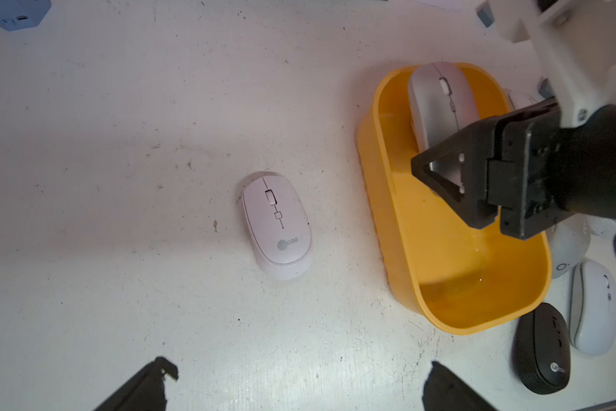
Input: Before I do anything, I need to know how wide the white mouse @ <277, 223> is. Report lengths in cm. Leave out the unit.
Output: 5.6
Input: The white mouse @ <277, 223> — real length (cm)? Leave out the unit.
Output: 9.9
